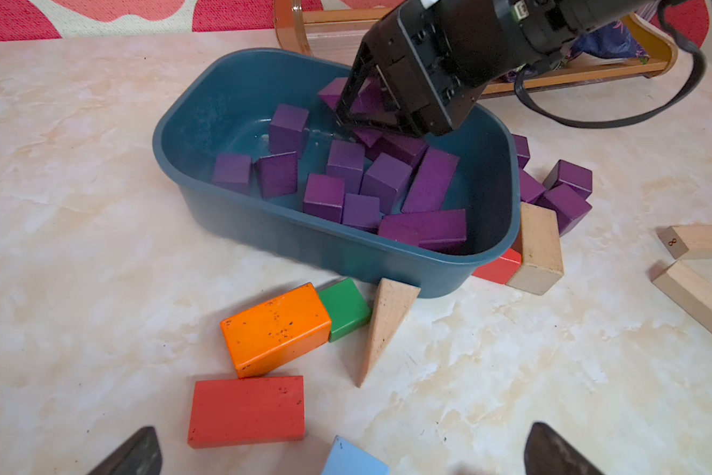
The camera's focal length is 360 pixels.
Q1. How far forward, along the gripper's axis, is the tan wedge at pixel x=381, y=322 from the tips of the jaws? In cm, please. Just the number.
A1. 10.8

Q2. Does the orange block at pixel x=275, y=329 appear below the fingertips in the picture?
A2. no

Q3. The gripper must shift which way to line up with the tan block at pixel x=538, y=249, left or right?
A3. right

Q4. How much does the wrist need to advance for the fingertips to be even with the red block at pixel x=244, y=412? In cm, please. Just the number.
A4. 7.0

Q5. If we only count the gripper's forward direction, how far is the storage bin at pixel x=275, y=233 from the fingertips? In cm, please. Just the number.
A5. 15.1

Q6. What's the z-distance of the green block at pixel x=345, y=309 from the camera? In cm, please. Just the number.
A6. 23.2

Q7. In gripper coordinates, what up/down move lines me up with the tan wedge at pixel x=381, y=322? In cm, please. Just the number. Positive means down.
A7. 5.3

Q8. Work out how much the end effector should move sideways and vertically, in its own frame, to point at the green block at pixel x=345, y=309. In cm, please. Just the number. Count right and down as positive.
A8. [0.4, 5.7]

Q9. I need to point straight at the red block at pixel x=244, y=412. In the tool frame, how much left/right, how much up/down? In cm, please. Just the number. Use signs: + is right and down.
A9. [-5.0, 7.7]

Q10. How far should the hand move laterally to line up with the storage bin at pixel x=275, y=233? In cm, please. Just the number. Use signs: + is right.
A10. -4.2

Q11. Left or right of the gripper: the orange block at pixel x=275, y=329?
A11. left

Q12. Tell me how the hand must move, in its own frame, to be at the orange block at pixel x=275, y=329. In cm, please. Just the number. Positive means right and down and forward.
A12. [-3.6, 5.0, 9.9]

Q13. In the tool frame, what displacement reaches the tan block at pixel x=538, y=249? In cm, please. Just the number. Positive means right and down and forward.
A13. [14.5, 3.8, 16.7]

